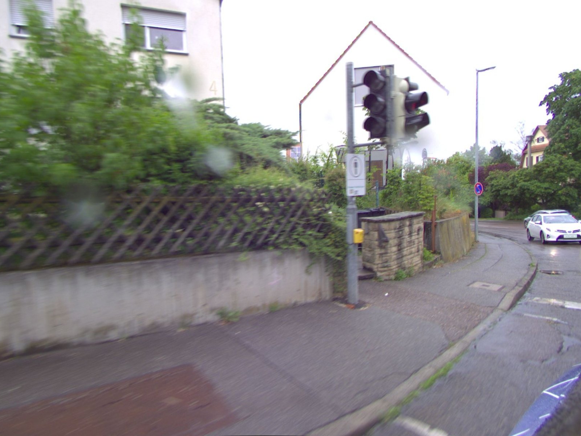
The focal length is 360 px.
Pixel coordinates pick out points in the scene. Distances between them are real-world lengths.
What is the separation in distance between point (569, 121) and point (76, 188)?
46898mm

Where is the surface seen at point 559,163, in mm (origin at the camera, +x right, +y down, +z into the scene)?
(25274, -4945, 35832)

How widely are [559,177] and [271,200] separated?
4133 centimetres

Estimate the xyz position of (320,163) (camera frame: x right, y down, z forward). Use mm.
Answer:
(1917, -3485, 24030)

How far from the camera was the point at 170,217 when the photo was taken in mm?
4744

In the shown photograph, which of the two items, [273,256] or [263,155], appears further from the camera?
[263,155]

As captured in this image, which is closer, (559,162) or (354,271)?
(354,271)

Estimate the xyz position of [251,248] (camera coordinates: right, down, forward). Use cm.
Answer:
(-53, 40, 482)

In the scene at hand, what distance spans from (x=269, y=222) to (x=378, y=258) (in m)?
3.26

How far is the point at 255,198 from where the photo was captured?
4627 mm

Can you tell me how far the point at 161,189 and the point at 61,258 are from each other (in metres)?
1.33

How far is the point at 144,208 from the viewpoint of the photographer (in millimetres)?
3667

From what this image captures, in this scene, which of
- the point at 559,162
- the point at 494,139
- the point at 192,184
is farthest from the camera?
the point at 494,139

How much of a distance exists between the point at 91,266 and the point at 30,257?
2.56 ft

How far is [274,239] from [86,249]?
7.61 ft

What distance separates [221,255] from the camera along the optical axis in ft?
14.0

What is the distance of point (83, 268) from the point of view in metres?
3.37

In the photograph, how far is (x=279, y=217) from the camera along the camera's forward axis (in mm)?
5264

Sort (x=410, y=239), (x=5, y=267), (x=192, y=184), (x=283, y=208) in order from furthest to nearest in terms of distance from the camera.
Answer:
(x=410, y=239), (x=283, y=208), (x=192, y=184), (x=5, y=267)

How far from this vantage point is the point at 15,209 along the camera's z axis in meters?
3.04

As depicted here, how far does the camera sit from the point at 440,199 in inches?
461

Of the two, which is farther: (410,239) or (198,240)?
(410,239)

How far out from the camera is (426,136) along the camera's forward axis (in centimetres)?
2317
